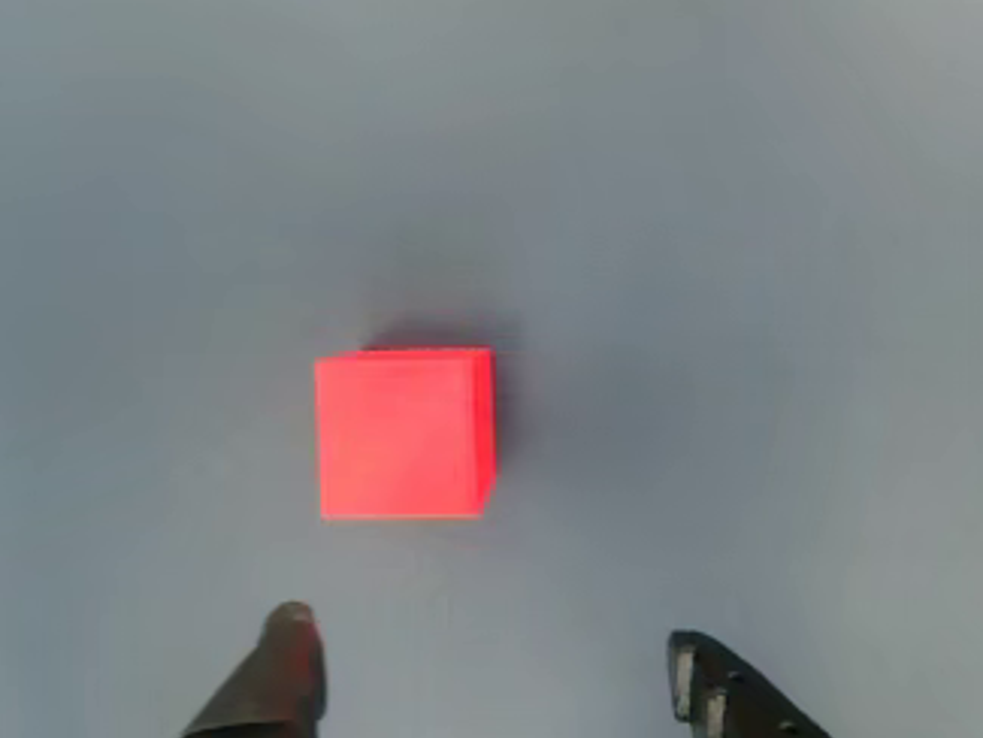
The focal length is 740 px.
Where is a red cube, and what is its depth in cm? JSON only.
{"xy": [403, 437], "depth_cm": 15.5}
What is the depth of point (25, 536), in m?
0.195
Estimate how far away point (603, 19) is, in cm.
17.5
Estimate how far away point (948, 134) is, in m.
0.172
